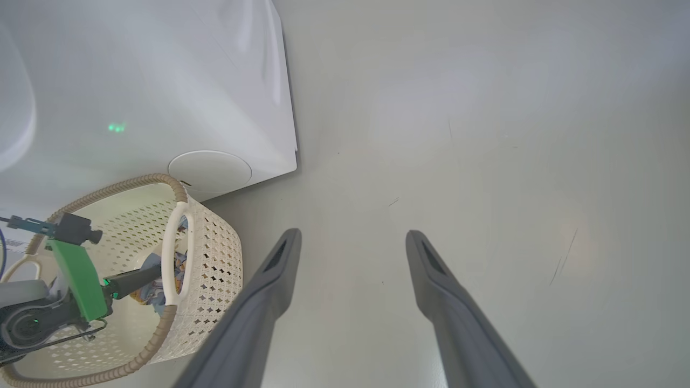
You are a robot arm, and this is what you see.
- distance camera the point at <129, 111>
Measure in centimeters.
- 26.1 cm
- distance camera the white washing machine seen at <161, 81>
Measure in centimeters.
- 24.0 cm
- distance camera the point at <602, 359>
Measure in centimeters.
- 24.9 cm
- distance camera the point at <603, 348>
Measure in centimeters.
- 25.1 cm
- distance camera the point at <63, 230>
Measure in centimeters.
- 25.1 cm
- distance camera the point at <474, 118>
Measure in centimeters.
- 38.8 cm
